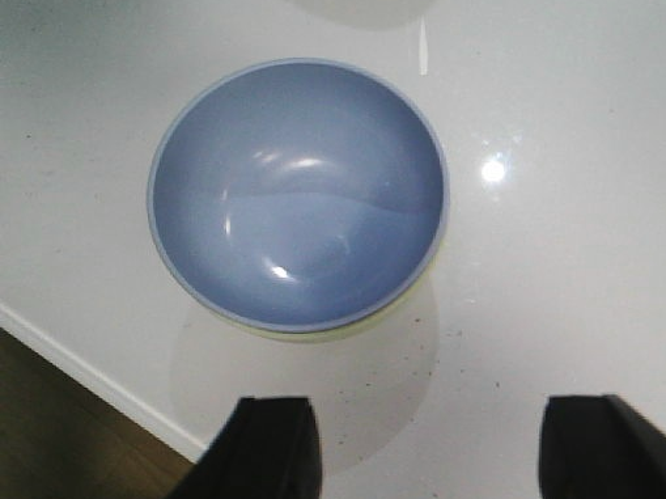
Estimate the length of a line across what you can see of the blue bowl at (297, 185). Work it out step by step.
Physical span ≈ 13.3 cm
Opposite edges: (148, 195), (446, 195)
Span in pixels = 446 - 148 = 298 px
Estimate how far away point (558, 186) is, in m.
0.371
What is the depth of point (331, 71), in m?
0.313
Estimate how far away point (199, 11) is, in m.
0.432
